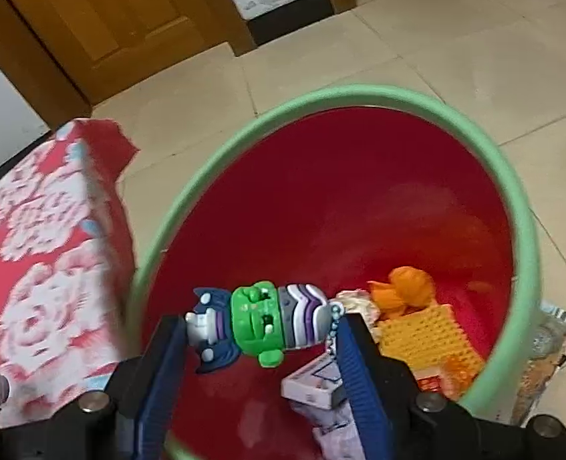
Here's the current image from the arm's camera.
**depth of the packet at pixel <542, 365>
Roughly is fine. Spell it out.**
Thirty-three centimetres

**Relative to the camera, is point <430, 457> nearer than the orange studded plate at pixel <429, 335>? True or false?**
True

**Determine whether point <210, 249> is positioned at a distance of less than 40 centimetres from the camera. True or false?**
True

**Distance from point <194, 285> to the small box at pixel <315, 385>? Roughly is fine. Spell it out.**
Fourteen centimetres

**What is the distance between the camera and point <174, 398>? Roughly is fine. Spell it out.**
Nine centimetres

